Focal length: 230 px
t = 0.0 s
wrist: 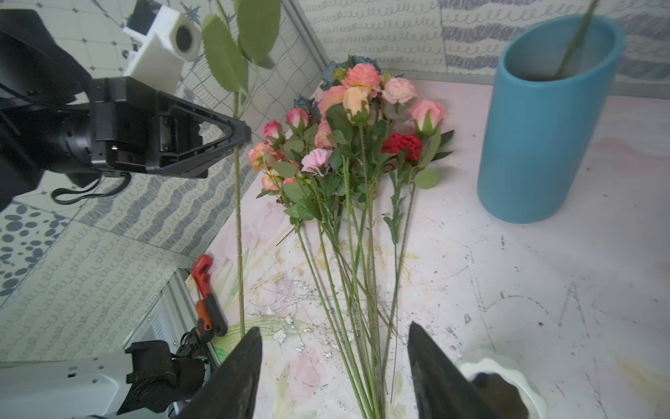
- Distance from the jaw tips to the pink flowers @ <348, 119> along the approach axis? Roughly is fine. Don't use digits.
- thirty-eight centimetres
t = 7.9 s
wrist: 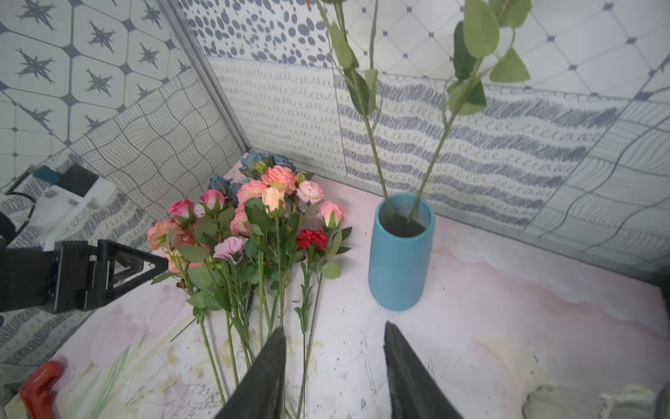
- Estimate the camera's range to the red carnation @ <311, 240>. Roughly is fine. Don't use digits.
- forty-seven centimetres
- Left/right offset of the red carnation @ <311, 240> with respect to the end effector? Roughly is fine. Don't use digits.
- left by four centimetres
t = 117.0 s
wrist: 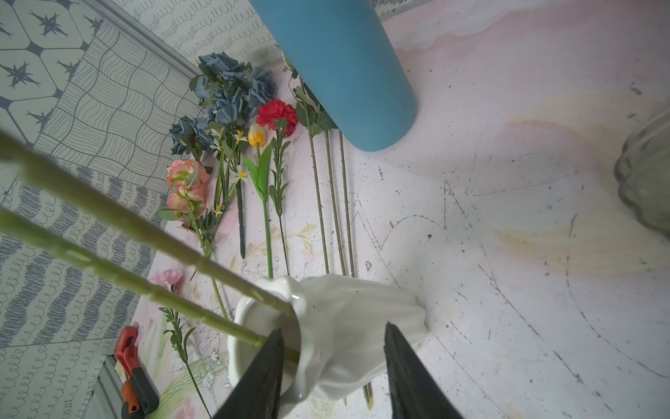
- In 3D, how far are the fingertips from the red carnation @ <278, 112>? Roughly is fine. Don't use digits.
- thirty-seven centimetres
